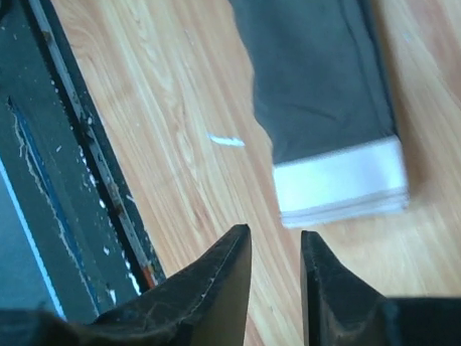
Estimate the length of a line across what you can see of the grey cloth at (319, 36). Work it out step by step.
Actual size ~ 7.7 cm
Opposite edges: (249, 54), (373, 23)
Size in pixels = sqrt((373 - 249)**2 + (54 - 23)**2) = 128 px
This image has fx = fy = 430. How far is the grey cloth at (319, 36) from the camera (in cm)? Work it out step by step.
Depth = focal length * actual size / size in pixels = 430 * 7.7 / 128 = 25.9 cm
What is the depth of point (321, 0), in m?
0.24
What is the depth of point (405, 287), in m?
0.26
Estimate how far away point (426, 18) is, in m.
0.23
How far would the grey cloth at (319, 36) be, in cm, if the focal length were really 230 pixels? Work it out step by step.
Depth = focal length * actual size / size in pixels = 230 * 7.7 / 128 = 13.8 cm
